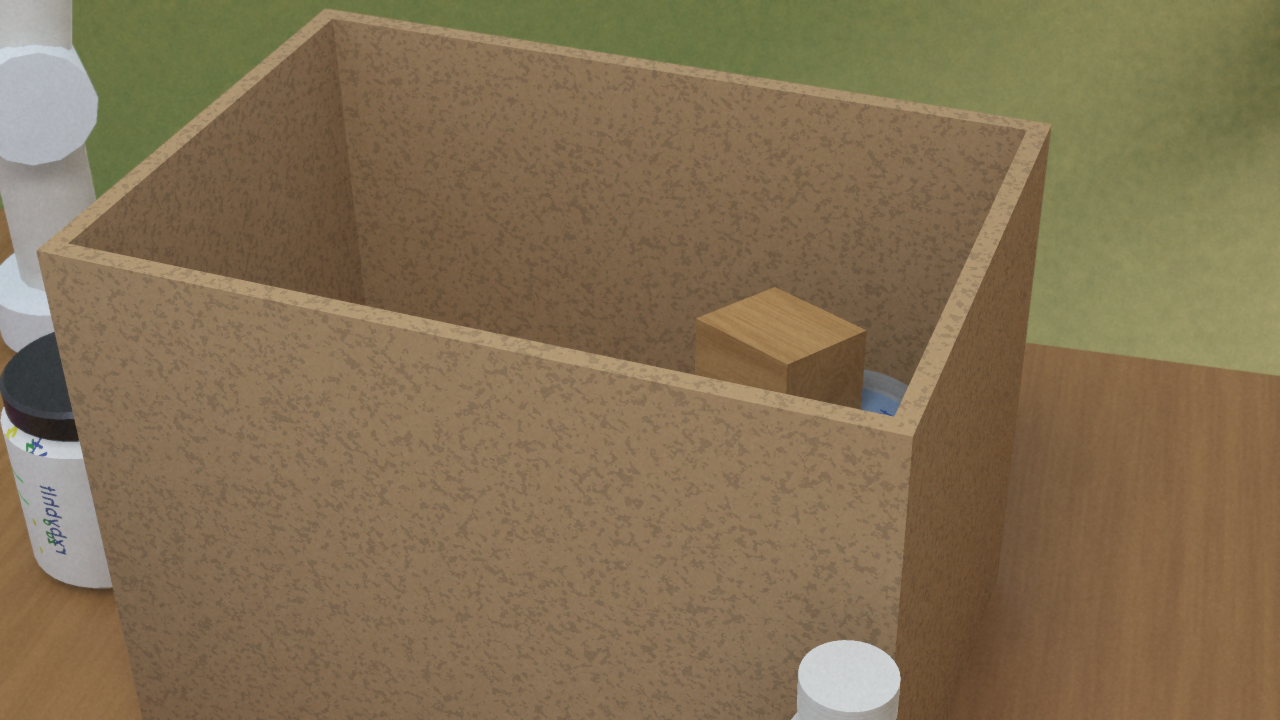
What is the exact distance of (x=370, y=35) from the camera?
79.3cm

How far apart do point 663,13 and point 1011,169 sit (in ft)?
7.36

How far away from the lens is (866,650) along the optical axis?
1.914 feet

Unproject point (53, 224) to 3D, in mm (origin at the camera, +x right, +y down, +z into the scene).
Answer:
(-286, -66, 951)

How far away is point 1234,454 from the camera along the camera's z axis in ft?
2.98

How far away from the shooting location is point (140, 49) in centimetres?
281.1

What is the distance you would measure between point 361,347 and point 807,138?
8.36 inches

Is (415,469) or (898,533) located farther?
(415,469)

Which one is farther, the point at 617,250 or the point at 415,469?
the point at 617,250

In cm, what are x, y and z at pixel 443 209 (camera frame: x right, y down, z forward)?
(-8.3, -6.4, 82.9)

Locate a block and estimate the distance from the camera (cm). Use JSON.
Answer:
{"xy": [783, 348], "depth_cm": 69.9}

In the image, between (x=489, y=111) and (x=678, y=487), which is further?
(x=489, y=111)

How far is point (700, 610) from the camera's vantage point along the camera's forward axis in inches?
24.82

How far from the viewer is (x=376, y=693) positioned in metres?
0.71

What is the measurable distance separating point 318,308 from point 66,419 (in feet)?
0.70

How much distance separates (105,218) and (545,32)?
2.21 metres

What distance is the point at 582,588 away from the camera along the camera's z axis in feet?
2.12

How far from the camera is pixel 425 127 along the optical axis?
0.81 metres
